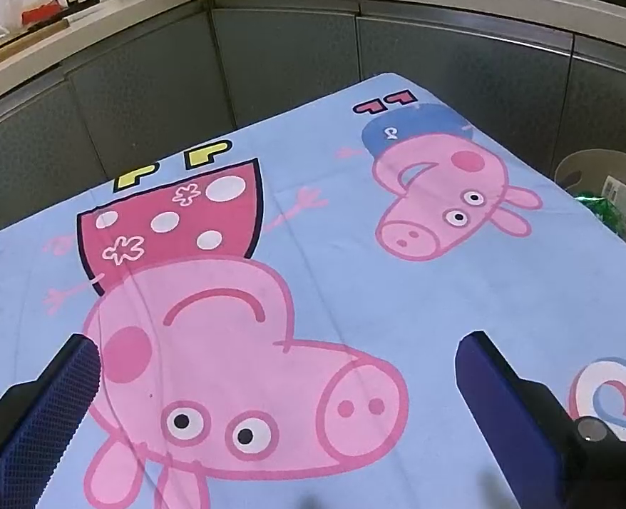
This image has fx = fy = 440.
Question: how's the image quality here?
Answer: it's evenly lit and clear enough to see the printed cartoons, though a bit soft and grainy.

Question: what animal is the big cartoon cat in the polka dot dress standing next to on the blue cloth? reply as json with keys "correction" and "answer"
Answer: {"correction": "the big cartoon in the dress is a pig, not a cat", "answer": "a smaller cartoon pig"}

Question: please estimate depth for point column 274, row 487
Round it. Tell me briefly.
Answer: Close to 24 cm.

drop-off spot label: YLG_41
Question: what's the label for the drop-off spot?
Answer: YLG_41

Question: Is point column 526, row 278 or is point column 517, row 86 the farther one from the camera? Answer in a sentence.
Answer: Point column 517, row 86 is farther.

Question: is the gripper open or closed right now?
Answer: open, jaws wide apart

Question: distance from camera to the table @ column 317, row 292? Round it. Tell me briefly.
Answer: Maybe 34 cm.

